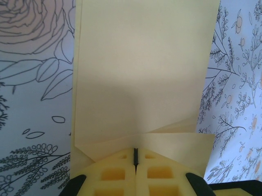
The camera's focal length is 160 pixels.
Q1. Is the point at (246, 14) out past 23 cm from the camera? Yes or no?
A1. no

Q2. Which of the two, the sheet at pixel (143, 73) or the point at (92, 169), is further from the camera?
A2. the sheet at pixel (143, 73)

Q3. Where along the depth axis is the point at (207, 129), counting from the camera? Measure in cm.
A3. 14.0 cm

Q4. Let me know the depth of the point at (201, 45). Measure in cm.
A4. 11.2 cm

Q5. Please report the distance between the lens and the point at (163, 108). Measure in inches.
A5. 4.0 in

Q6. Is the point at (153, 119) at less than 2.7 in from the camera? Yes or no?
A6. no

